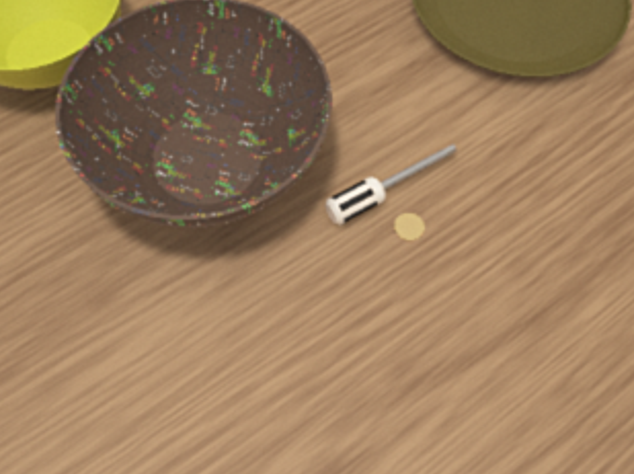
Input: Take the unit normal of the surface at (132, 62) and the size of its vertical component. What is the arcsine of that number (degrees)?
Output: 31
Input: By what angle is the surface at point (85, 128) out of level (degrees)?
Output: 61
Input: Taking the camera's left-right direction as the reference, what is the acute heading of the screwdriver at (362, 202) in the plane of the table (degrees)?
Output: 31
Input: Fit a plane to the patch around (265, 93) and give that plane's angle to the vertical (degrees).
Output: 42
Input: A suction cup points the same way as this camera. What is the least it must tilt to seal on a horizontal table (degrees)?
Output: 26
